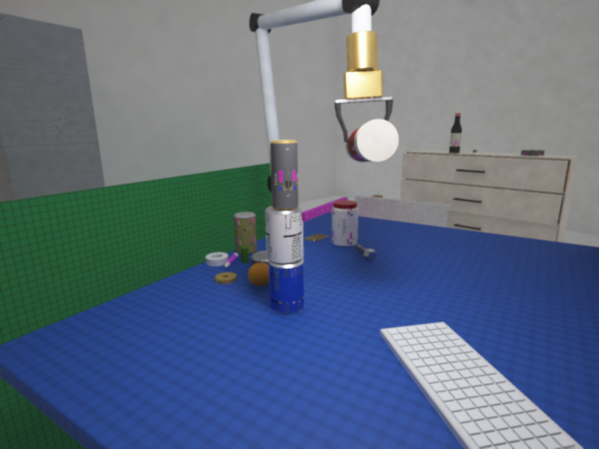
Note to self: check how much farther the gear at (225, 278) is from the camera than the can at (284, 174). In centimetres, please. 23.2
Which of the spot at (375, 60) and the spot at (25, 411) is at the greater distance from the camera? spot at (25, 411)
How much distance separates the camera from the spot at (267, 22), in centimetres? 113.4
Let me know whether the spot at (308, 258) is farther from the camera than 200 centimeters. No.
